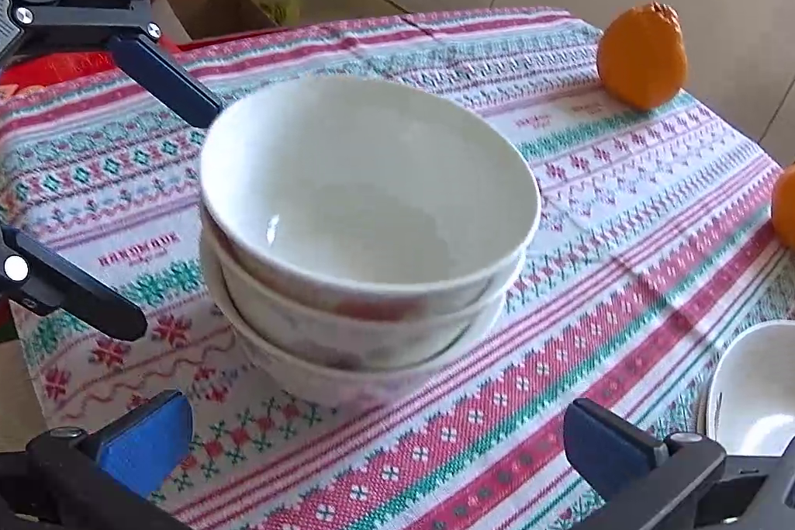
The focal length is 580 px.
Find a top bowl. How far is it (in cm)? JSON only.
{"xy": [362, 198], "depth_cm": 22.4}
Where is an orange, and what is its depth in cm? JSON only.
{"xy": [642, 61], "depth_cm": 41.5}
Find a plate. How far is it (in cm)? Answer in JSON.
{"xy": [785, 379], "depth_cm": 24.5}
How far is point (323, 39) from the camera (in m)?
0.426
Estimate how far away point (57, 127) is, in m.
0.302
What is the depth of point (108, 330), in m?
0.171
